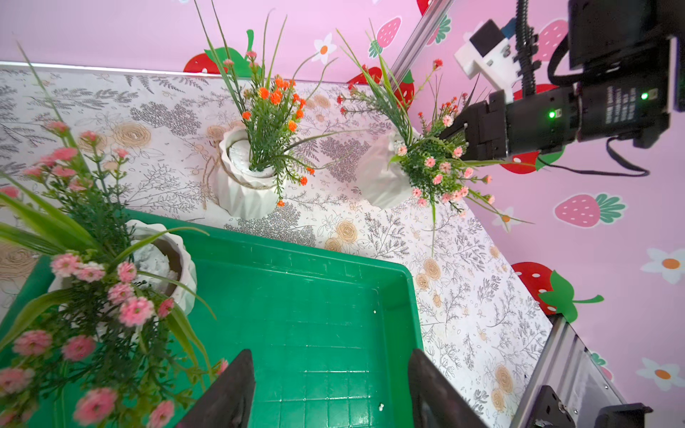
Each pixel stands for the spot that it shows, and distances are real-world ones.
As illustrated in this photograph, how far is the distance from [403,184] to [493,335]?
32.7 cm

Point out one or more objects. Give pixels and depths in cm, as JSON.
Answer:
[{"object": "pink-flowered pot", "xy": [183, 270], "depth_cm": 21.4}, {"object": "orange-flowered pot", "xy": [240, 189], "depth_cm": 28.1}, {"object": "storage box", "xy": [315, 315], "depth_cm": 30.8}]

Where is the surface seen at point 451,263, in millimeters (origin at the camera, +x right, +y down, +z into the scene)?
(230, 76, 469)

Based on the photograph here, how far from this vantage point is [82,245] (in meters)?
0.14

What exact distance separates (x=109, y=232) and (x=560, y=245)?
746 mm

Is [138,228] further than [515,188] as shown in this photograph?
No

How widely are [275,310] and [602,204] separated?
63.1 cm

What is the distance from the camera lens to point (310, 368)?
0.28 meters

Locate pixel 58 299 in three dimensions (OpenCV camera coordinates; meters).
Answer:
(-0.152, 0.040, 0.132)

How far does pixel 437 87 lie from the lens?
65.0 centimetres

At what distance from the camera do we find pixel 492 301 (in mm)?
471

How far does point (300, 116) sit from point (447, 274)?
1.244 ft

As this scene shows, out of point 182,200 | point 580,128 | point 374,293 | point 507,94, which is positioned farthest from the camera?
point 374,293

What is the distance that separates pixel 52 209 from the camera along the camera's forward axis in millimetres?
126

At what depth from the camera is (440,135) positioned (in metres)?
0.28

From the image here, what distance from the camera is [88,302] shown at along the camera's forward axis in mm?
135

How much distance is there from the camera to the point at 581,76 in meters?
0.22

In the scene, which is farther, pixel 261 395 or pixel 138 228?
pixel 261 395
